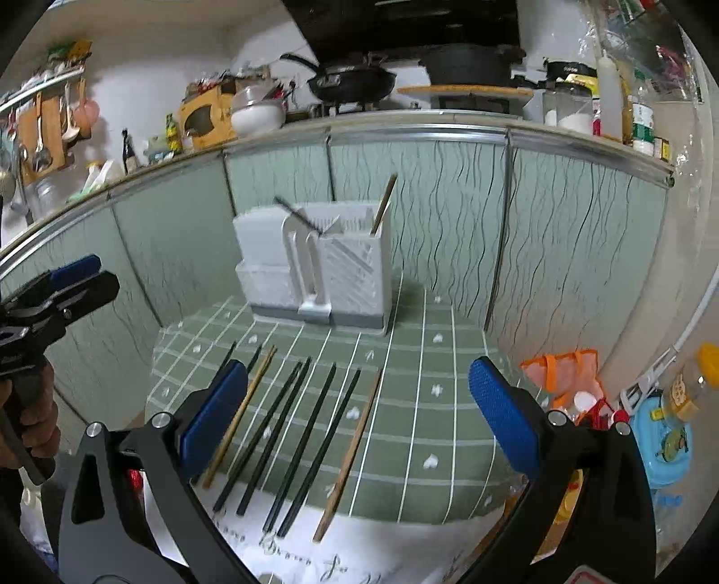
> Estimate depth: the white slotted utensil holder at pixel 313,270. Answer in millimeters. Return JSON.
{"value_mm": 386}
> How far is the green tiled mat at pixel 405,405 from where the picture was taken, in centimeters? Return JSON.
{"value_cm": 31.2}
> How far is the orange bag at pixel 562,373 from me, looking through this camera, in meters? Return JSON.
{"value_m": 0.511}
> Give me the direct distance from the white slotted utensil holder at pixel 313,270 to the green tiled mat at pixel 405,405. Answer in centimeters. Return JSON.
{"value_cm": 21.9}
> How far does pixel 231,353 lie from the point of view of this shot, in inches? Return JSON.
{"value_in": 16.0}
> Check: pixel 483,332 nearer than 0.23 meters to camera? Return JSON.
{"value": false}
